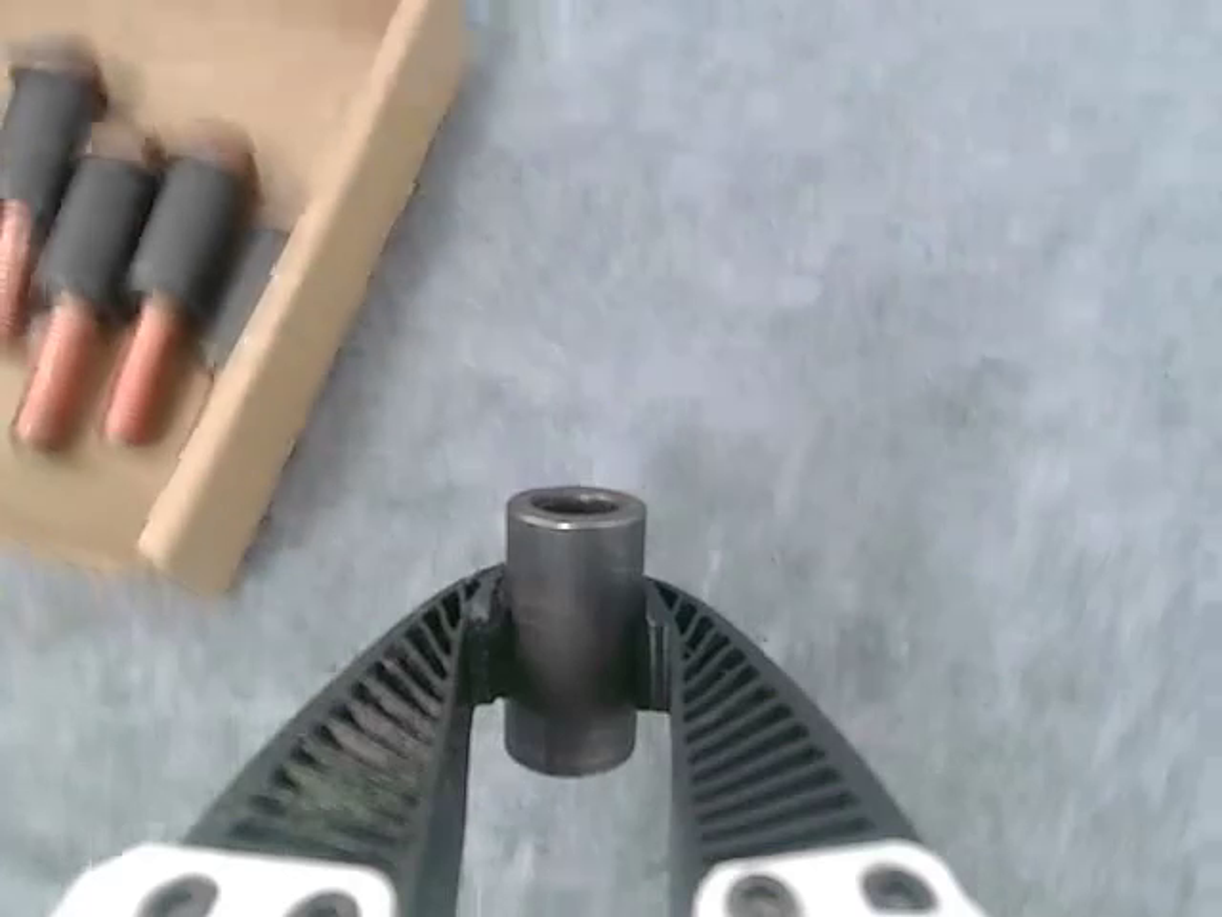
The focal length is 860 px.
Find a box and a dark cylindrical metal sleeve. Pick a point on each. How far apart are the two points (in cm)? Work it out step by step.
Box: at (197, 507), depth ≈ 15.5 cm
Dark cylindrical metal sleeve: at (575, 553), depth ≈ 11.6 cm
Offset in the image plane ≈ 7.0 cm
Depth offset = 15.5 - 11.6 = 3.9 cm
Total distance = √(offset in the image plane² + depth offset²) = √(7.0² + 3.9²) = 8.0 cm
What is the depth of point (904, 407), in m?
0.22
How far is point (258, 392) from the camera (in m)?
0.17
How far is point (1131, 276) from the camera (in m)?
0.24
